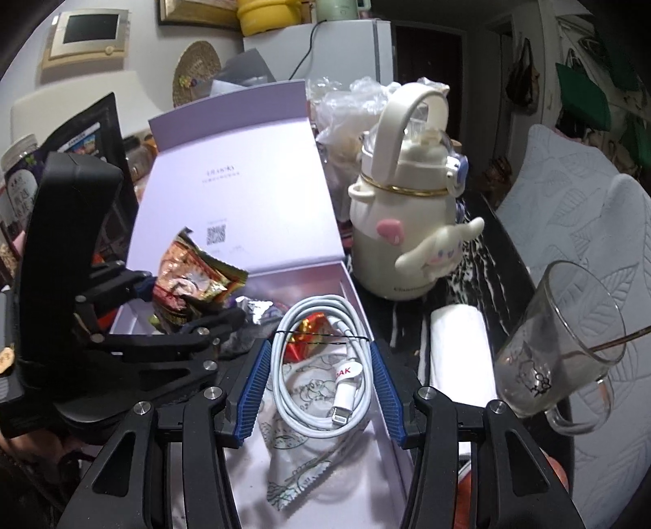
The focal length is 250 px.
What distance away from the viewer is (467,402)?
0.449 ft

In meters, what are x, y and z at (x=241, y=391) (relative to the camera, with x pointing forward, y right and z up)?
(0.076, -0.027, -0.039)

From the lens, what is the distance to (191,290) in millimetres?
142

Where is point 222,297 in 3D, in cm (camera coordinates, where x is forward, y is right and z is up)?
(15.0, -6.2, -1.2)

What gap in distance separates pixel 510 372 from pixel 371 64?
2.842 feet

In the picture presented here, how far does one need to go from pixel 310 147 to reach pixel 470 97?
11.505 ft

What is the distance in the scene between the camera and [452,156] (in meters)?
0.152

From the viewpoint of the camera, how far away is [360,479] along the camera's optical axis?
12.7cm

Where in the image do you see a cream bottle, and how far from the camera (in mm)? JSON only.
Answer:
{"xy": [402, 219], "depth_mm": 173}

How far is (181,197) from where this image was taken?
236 millimetres

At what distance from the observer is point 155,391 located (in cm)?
7.9

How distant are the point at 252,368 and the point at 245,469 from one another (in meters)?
0.114

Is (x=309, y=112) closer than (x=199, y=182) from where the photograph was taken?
No

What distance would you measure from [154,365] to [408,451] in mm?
131

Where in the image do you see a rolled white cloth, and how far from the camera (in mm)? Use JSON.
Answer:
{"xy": [460, 350], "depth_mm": 168}

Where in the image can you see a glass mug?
(561, 350)

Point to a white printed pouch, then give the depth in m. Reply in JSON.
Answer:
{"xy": [300, 455], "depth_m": 0.114}

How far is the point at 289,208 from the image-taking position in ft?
0.744

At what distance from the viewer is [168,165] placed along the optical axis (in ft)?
0.848

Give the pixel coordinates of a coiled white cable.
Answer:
(322, 366)

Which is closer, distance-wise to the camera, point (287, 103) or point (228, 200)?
point (228, 200)

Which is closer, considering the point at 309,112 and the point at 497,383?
the point at 497,383
